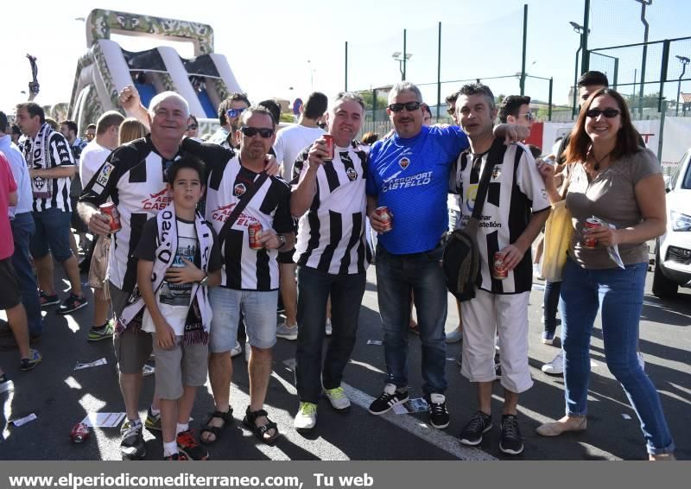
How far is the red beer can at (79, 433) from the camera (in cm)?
337.2
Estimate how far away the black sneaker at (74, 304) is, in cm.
602.5
